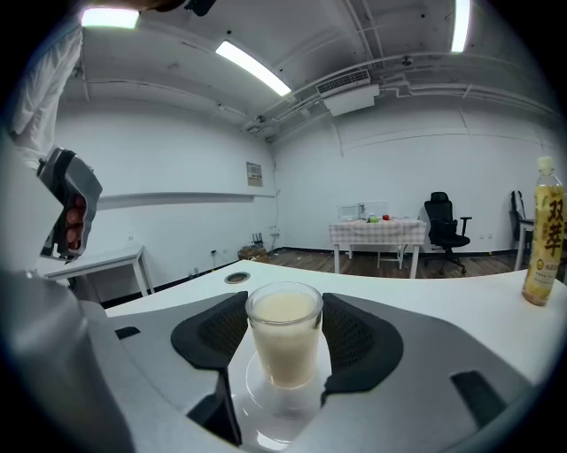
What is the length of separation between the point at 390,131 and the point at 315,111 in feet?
5.578

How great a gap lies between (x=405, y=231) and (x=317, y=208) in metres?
1.995

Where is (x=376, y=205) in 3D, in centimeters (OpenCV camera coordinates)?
(127.2, -29.6, 159.6)

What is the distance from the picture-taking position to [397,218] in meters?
1.405

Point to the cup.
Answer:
(283, 346)

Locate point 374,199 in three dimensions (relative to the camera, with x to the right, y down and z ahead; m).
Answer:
(1.728, -0.533, 2.240)

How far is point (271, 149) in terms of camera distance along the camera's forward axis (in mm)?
3379

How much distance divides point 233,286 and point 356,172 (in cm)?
286.0

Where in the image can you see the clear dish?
(270, 429)

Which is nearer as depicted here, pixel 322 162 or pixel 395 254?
pixel 395 254

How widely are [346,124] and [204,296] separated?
342.3cm

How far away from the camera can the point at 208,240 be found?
225.0cm

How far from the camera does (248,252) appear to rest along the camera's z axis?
263.9cm

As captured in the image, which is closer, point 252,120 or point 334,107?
point 334,107

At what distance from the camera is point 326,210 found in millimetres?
2841

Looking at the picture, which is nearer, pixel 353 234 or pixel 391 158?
pixel 353 234

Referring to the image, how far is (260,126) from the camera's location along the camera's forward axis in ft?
8.597

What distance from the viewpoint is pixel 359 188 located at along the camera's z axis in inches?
93.46

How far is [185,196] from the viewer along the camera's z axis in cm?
193.7
